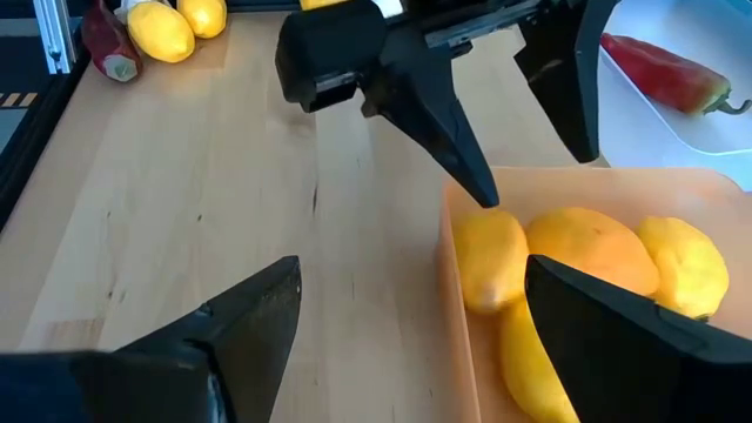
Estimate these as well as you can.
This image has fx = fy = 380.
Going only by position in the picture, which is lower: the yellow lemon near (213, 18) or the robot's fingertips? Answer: The robot's fingertips are lower in the picture.
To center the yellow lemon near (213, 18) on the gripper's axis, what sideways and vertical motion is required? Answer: Move 19.0 centimeters left and 10.8 centimeters up.
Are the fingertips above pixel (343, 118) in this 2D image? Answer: No.
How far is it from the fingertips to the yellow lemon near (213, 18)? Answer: That's about 42.7 centimeters.
